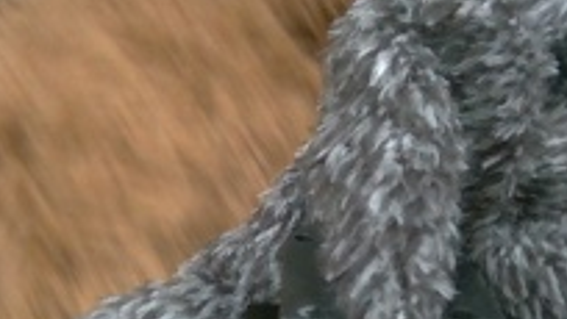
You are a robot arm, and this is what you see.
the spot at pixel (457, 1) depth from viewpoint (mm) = 91
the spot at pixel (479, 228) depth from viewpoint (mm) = 95
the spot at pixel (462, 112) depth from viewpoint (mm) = 93
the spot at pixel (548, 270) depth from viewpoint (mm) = 88
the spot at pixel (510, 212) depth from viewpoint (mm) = 96
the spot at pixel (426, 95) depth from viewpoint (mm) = 86
